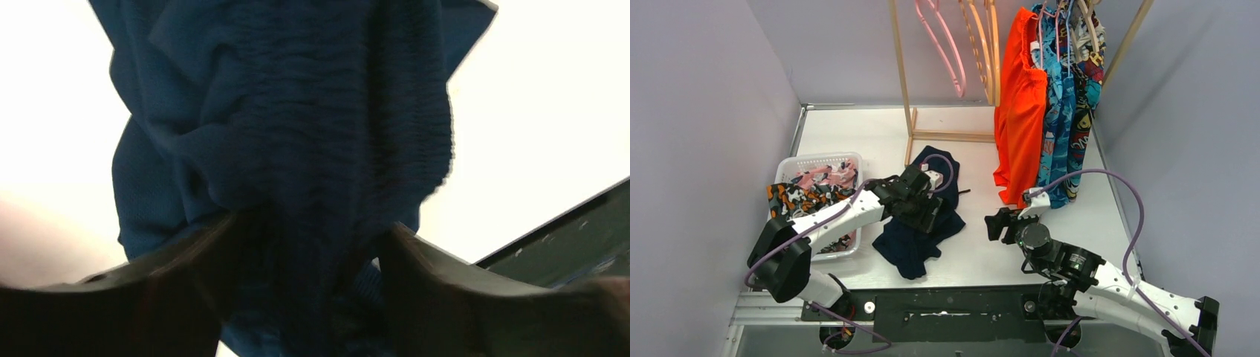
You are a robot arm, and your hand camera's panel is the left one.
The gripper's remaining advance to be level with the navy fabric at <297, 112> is 0.8 inches.
